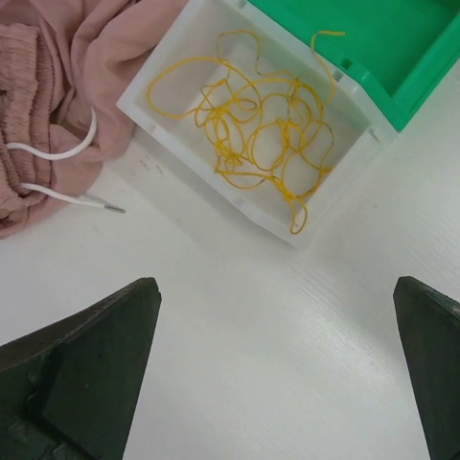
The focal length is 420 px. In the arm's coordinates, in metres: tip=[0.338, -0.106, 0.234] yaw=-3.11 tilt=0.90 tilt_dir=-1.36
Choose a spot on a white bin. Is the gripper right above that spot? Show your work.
White bin: pixel (194, 165)
Spot straight below the gripper: (330, 251)
Gap right in the picture ≈ -0.094 m
Gap up in the picture ≈ 0.067 m
Picture right, in the arm's axes = (cos(yaw), sin(yaw)) = (cos(-3.11), sin(-3.11)) = (-1.000, -0.032)
Picture up, in the arm's axes = (-sin(yaw), cos(yaw)) = (0.032, -1.000)
Move = gap right · picture right + gap up · picture up = -0.094 · (-1.000, -0.032) + 0.067 · (0.032, -1.000) = (0.096, -0.064) m
New position = tip + move = (0.338, -0.106) + (0.096, -0.064) = (0.434, -0.170) m
Length of the move = √(0.096² + (-0.064)²) = 0.115 m
Lined up (within 0.02 m)? 0.115 ≥ 0.02, so no
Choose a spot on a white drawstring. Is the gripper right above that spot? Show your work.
White drawstring: pixel (59, 155)
Spot straight below the gripper: (330, 251)
Gap right in the picture ≈ -0.224 m
Gap up in the picture ≈ 0.082 m
Picture right, in the arm's axes = (cos(yaw), sin(yaw)) = (cos(-3.11), sin(-3.11)) = (-1.000, -0.032)
Picture up, in the arm's axes = (-sin(yaw), cos(yaw)) = (0.032, -1.000)
Move = gap right · picture right + gap up · picture up = -0.224 · (-1.000, -0.032) + 0.082 · (0.032, -1.000) = (0.227, -0.075) m
New position = tip + move = (0.338, -0.106) + (0.227, -0.075) = (0.565, -0.181) m
Length of the move = √(0.227² + (-0.075)²) = 0.239 m
Lined up (within 0.02 m)? 0.239 ≥ 0.02, so no
